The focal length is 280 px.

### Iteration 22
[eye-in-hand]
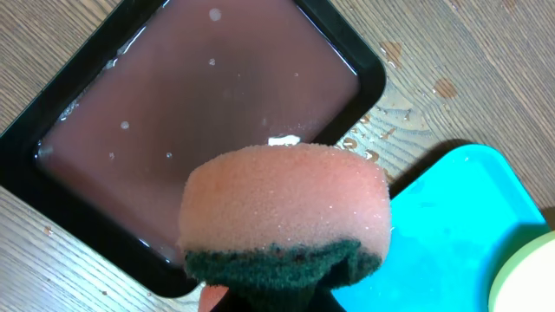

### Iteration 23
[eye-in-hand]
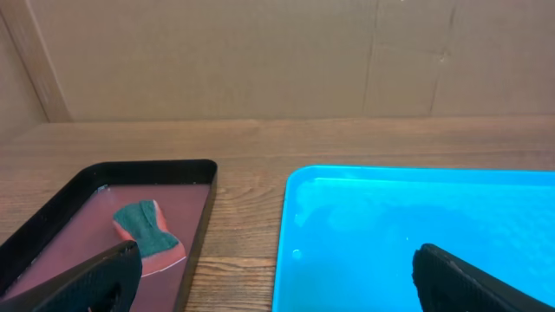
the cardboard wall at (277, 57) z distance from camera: 22 in.
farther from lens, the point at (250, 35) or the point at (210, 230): The point at (250, 35).
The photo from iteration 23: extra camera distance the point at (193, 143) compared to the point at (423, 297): 17 in.
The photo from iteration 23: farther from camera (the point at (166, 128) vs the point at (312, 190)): The point at (166, 128).
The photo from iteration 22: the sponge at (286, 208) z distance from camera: 3 in.
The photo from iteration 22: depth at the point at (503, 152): 12 in.
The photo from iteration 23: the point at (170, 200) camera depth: 15 in.
